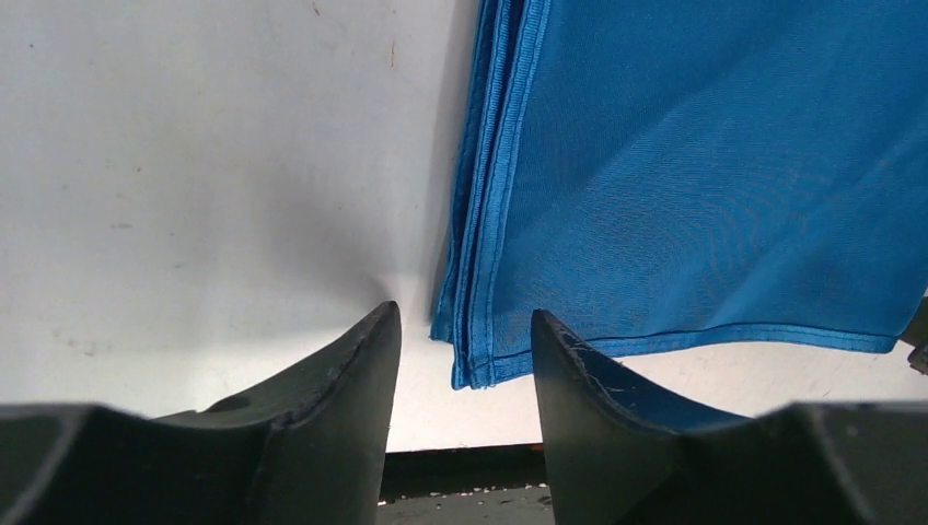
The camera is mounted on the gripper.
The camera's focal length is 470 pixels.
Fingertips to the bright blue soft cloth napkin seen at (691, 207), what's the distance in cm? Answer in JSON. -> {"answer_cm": 9.7}
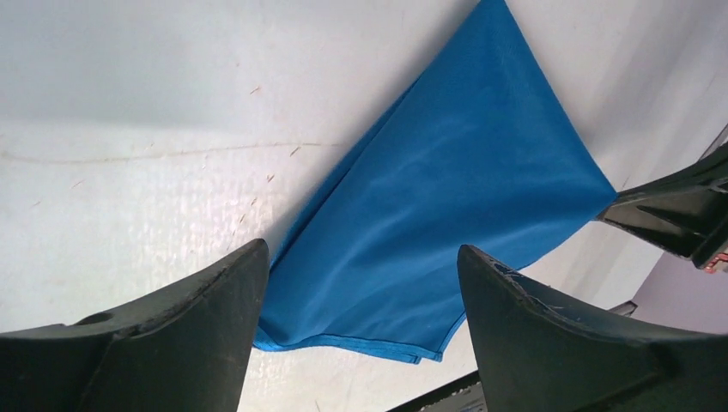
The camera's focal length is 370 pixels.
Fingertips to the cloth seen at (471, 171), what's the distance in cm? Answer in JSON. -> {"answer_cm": 14.2}
